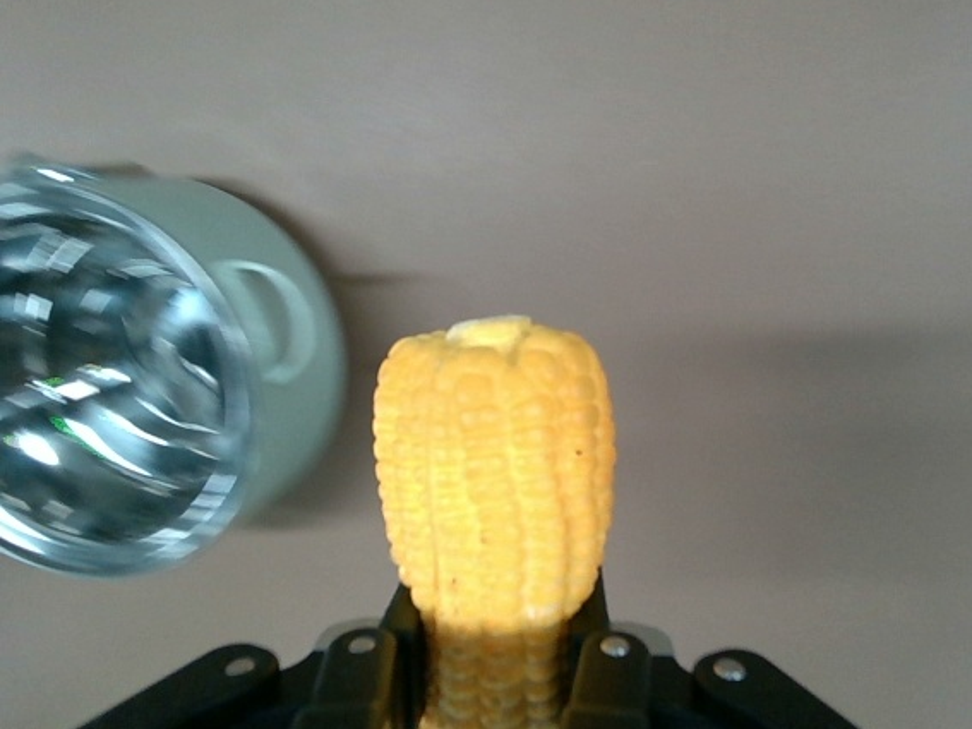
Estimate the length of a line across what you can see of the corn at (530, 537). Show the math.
Actual span ≈ 4.2 cm
Endpoints: (392, 547), (606, 533)
Span in pixels = √((606 - 392)² + (547 - 533)²) = 214 px
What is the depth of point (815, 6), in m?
0.410
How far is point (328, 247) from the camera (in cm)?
48.4
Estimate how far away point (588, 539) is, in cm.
12.6
